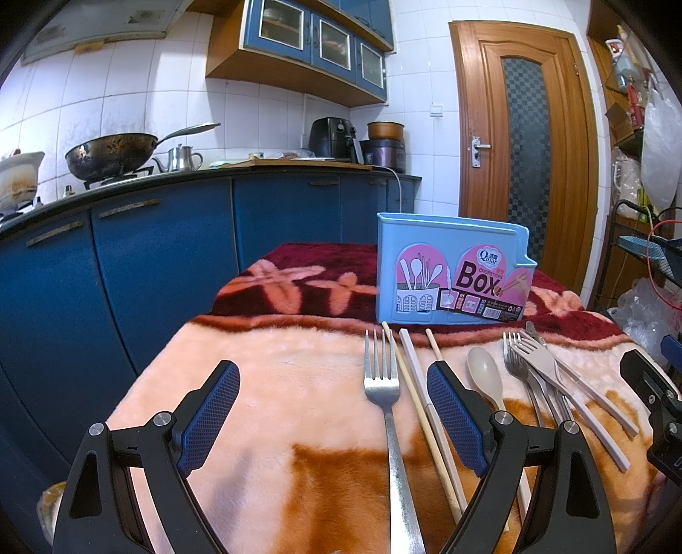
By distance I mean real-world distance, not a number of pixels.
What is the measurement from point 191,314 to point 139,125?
0.829m

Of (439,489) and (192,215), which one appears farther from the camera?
(192,215)

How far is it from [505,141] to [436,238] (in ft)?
4.499

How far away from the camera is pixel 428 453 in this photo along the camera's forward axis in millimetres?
127

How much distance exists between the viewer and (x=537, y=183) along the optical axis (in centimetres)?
102.4

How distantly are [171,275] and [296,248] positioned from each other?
32.6 centimetres

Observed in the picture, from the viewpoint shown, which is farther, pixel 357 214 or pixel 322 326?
pixel 357 214

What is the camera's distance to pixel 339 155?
1.175 metres

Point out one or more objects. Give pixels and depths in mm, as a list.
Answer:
- beige spoon (486, 376): 172 mm
- steel fork (385, 395): 173 mm

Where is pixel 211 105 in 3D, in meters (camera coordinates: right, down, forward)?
(-0.565, -0.851, 0.882)

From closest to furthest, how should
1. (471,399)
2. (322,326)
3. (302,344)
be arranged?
1. (471,399)
2. (302,344)
3. (322,326)

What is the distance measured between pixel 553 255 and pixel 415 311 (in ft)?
4.685

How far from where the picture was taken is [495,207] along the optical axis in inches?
47.49

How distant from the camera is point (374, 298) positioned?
12.64 inches

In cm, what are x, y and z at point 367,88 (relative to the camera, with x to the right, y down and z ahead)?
(19.1, -120.2, 121.4)

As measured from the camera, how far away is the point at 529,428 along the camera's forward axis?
6.2 cm

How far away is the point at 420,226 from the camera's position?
0.230m

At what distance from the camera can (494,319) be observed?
260 mm
